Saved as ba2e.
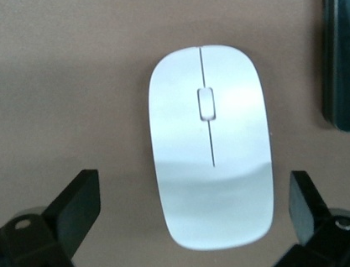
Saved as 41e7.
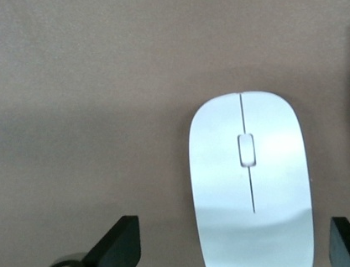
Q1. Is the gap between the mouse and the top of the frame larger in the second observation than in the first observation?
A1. Yes

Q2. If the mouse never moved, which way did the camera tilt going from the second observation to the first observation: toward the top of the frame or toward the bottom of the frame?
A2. Toward the bottom of the frame

